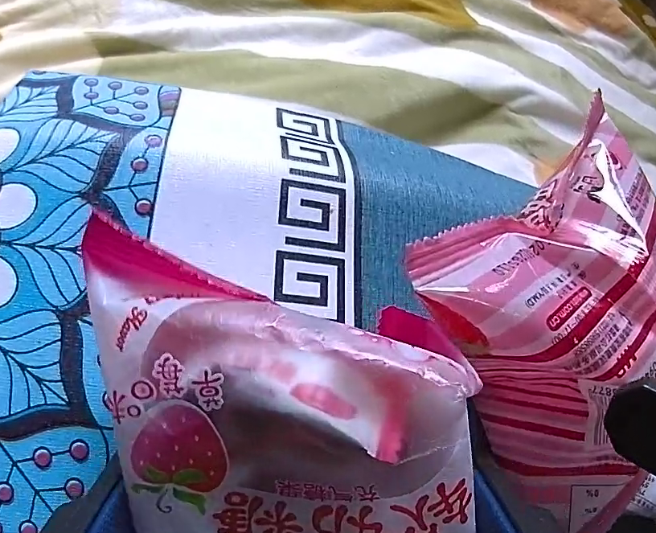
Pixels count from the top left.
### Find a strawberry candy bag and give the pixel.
[291, 456]

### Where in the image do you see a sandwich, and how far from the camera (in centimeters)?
I can't spot any sandwich.

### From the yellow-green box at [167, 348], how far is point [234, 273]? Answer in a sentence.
I don't see the yellow-green box anywhere in the frame.

